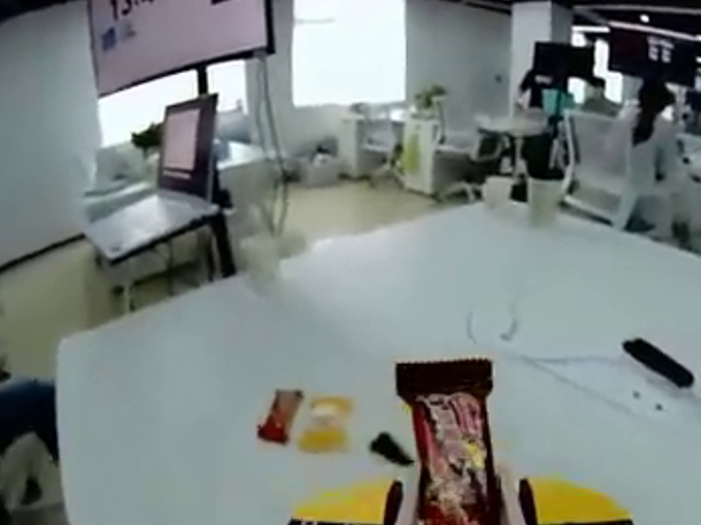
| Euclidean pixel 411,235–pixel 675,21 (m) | 6.31 |
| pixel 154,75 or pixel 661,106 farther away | pixel 661,106 |
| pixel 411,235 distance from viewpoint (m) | 0.96 |
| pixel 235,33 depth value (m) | 0.70 |
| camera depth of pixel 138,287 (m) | 2.72 |
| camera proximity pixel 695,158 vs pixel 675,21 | pixel 695,158 |
